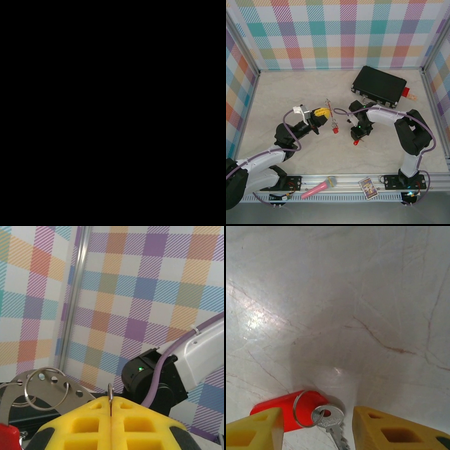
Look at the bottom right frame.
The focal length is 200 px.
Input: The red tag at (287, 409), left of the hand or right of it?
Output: left
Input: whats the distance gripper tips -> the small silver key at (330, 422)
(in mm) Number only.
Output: 13
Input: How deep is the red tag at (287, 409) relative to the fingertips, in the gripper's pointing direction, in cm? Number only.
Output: 0.9
